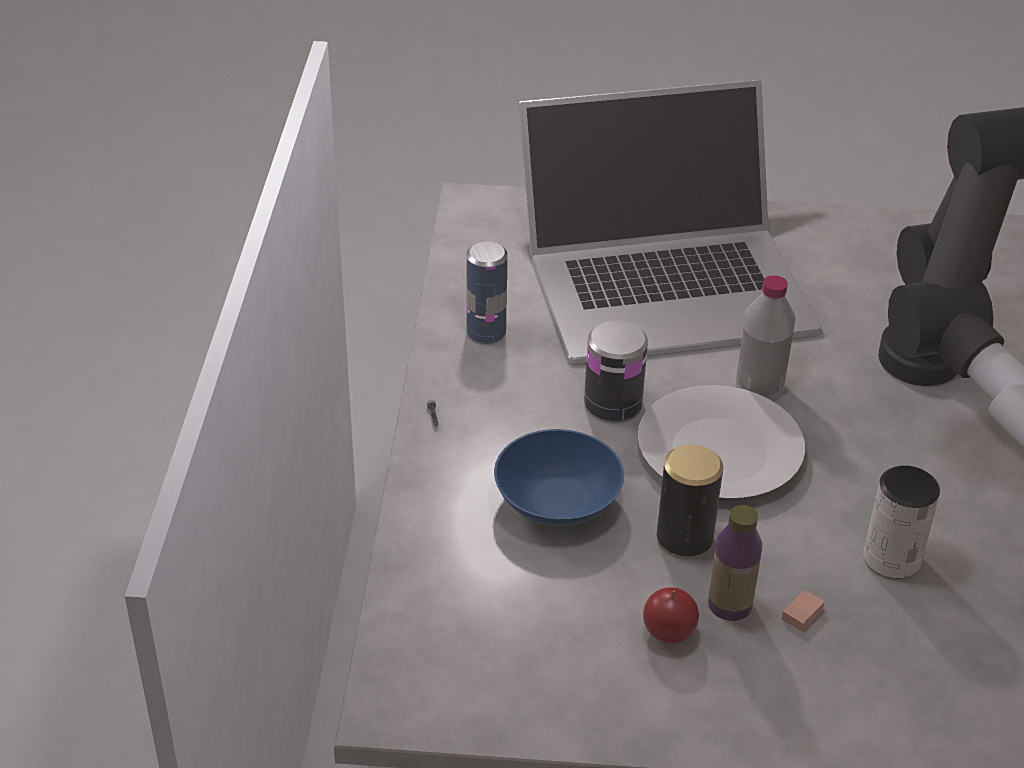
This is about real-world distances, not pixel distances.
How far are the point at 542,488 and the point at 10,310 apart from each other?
5.809ft

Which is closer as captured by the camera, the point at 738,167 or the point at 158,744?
the point at 158,744

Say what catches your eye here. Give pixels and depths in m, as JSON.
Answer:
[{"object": "laptop", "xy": [653, 214], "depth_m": 2.316}, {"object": "can", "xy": [689, 500], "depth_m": 1.811}]

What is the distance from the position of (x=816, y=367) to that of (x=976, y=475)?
26.1cm

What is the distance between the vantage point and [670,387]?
210.2cm

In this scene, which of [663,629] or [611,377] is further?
[611,377]

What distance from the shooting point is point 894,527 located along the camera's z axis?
180.1 cm

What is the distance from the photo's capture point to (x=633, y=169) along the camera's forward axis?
229.7 centimetres

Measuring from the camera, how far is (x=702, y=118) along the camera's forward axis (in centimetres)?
230.1

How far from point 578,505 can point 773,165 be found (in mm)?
2055

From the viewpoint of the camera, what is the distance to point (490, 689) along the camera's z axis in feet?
5.655

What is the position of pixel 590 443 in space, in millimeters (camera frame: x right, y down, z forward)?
(94, 72, 1961)

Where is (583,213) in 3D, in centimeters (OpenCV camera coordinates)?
(10.1, -24.0, 229.7)

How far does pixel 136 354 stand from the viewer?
323.9 centimetres

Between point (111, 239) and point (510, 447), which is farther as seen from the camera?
point (111, 239)

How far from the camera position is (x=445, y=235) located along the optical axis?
2.349m

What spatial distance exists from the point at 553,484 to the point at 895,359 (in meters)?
0.494

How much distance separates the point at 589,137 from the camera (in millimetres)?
2277
